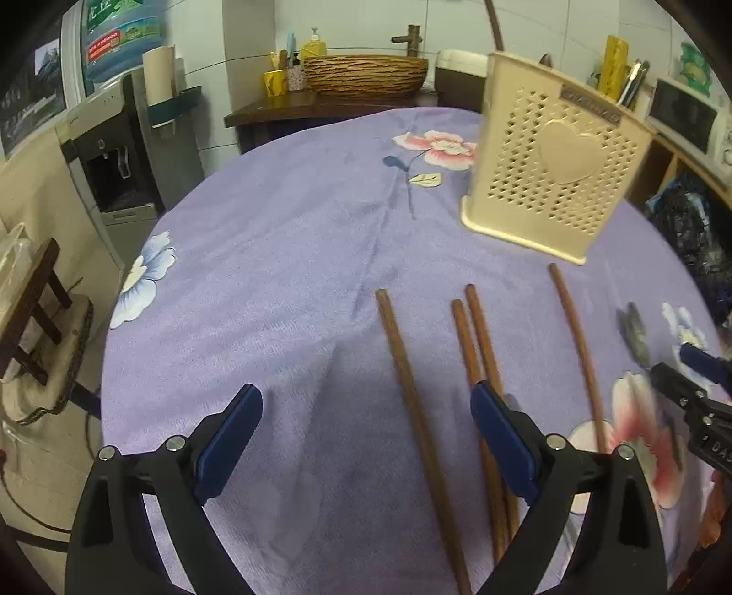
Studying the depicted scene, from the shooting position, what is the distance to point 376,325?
162mm

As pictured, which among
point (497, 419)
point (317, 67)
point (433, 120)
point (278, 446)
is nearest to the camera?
point (497, 419)

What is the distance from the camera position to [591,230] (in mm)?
180

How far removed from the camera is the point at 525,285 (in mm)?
187

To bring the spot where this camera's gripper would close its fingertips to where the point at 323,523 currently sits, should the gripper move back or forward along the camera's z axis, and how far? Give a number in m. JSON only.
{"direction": "back", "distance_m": 0.034}

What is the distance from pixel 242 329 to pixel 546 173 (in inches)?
9.40

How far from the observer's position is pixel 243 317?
0.532ft

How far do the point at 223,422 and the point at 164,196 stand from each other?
33.58 inches

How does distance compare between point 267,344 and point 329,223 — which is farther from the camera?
point 329,223

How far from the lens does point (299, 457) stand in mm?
115

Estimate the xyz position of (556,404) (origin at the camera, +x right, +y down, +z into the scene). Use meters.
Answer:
(0.112, 0.057, 0.131)

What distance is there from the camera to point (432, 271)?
0.19 m

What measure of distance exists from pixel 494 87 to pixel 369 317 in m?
0.18

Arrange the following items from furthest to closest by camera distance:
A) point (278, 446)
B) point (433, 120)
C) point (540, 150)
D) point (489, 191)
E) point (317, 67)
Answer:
point (317, 67), point (433, 120), point (489, 191), point (540, 150), point (278, 446)

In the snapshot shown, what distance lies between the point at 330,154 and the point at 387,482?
34.0 cm

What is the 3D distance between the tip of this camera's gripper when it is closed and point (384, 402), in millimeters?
16

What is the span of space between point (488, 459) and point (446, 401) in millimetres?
39

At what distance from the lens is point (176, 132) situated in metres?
0.56

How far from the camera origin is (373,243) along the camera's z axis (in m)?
0.21

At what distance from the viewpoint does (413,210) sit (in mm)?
235

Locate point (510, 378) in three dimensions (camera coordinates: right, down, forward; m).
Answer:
(0.083, 0.041, 0.143)

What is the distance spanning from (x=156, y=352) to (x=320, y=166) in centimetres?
25.3

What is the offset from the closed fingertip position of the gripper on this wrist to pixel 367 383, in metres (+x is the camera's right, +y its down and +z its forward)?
(0.001, 0.004, 0.010)

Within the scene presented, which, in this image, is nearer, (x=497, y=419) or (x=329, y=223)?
(x=497, y=419)

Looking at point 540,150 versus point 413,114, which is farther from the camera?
point 413,114

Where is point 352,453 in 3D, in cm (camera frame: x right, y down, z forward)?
(-0.7, 6.8, 11.8)

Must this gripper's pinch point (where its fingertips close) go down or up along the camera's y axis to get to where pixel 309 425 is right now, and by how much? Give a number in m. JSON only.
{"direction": "down", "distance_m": 0.022}
